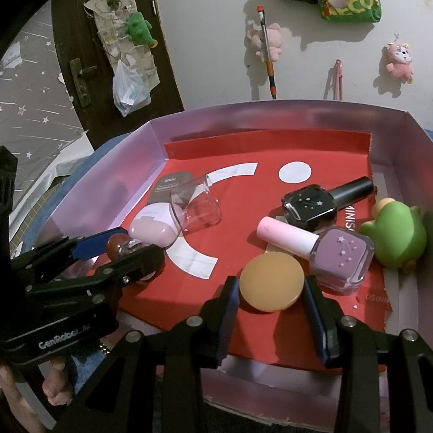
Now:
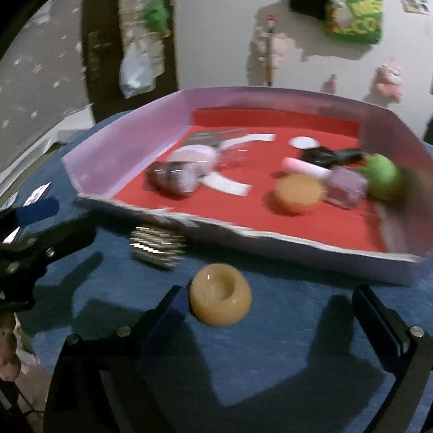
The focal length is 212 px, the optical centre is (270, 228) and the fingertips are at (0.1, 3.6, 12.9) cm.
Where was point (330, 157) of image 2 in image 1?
[319, 207]
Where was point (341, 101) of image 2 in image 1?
[341, 106]
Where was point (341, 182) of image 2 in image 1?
[329, 264]
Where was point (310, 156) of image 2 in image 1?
[293, 207]
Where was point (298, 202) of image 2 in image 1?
[264, 307]
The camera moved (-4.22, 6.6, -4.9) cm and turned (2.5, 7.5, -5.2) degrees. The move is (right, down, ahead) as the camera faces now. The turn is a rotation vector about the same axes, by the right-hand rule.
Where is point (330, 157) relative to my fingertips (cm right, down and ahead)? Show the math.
Same point in image 1: (319, 207)
Lens distortion: too large to triangulate
Estimated depth ≈ 20.1 cm
Right of the camera ≈ 6.1 cm
Down from the camera ≈ -7.2 cm
From the fingertips = (right, down, depth) - fingertips = (6.1, -7.2, 20.1) - (0.1, 3.6, 12.9) = (6.0, -10.8, 7.2) cm
Would the fingertips close on that exact spot? no
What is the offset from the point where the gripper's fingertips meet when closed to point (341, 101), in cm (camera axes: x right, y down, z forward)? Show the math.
Same point in image 1: (341, 106)
Lens distortion: too large to triangulate
Estimated depth ≈ 23.4 cm
Right of the camera ≈ 9.5 cm
Down from the camera ≈ -17.0 cm
From the fingertips = (right, down, depth) - fingertips = (9.5, -17.0, 23.4) - (0.1, 3.6, 12.9) = (9.4, -20.6, 10.5) cm
Would the fingertips close on that exact spot? no
